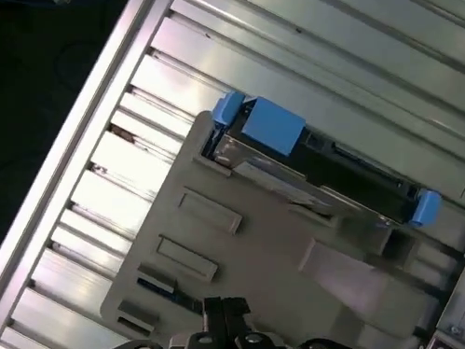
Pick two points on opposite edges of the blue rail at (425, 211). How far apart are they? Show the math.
True span ≈ 1.8 cm
Endpoints: (419, 227), (434, 191)
Span in pixels = √((434 − 419)² + (227 − 191)²) = 39 px
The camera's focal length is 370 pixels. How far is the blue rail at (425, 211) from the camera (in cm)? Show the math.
Distance from the camera = focal length × true span ÷ span in pixels = 370 × 1.8 ÷ 39 = 17.1 cm
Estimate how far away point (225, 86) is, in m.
0.34
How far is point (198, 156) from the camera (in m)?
0.29
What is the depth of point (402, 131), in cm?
34.1
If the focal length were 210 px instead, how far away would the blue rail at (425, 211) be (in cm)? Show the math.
Distance from the camera = focal length × true span ÷ span in pixels = 210 × 1.8 ÷ 39 = 9.7 cm
